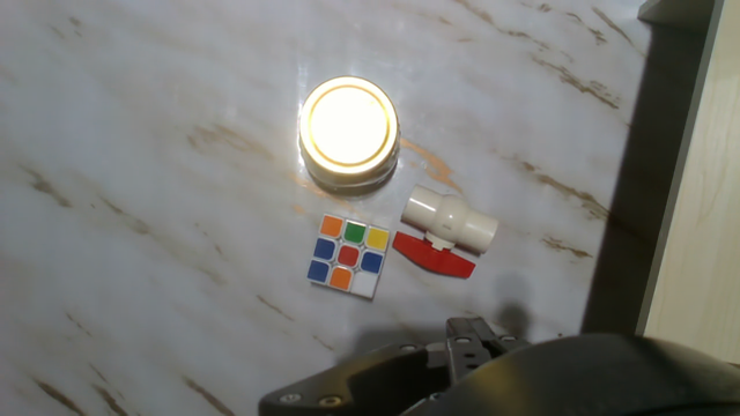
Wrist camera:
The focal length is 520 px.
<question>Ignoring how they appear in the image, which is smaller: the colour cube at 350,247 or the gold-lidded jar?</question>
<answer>the colour cube</answer>
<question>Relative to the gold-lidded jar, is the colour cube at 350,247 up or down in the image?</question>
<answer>down</answer>
